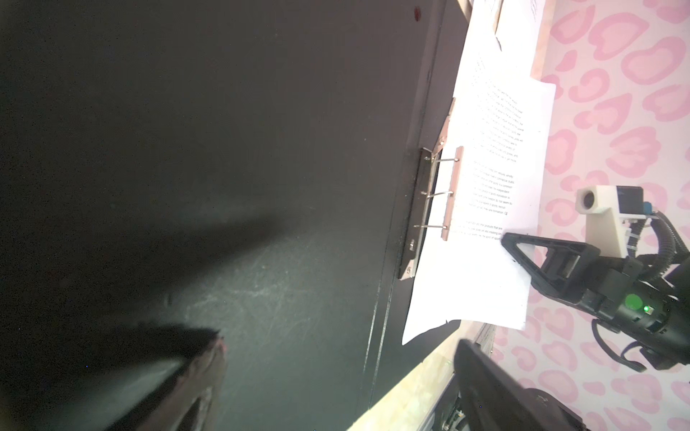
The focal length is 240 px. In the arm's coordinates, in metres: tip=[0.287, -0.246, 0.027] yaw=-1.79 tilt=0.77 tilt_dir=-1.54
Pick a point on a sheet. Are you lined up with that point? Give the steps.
Sheet: at (470, 283)
Going straight down, the gripper lands at: (300, 323)
Error right in the image ≈ 0.239 m
Error up in the image ≈ -0.080 m (as if seen from straight overhead; perspective puts the point's pixel above the landing spot)
Image right, in the arm's axes = (cos(yaw), sin(yaw)) = (cos(-1.79), sin(-1.79)) = (-0.217, -0.976)
Image up, in the arm's axes = (-sin(yaw), cos(yaw)) = (0.976, -0.217)
Move = error right * image right + error up * image up = 0.239 * (-0.217, -0.976) + (-0.080) * (0.976, -0.217) = (-0.130, -0.216) m
Target = tip + move = (0.287, -0.246) + (-0.130, -0.216) = (0.157, -0.462) m
Length of the move = sqrt((-0.130)^2 + (-0.216)^2) = 0.252 m
Lined up (within 0.02 m)? 0.252 >= 0.02, so no
